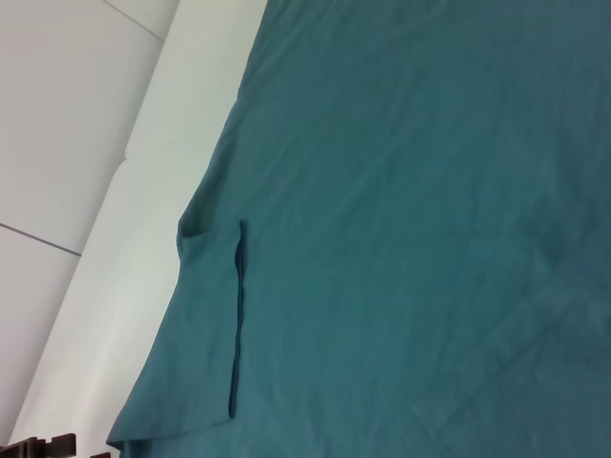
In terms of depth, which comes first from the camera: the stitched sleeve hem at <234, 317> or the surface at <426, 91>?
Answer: The surface at <426, 91>.
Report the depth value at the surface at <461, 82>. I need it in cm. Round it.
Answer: 41cm.
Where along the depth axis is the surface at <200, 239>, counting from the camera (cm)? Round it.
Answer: 59cm.
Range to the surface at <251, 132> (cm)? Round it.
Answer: 62cm.
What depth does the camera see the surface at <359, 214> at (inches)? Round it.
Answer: 17in.
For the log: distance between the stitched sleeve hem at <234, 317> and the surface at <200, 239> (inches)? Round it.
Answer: 5in.
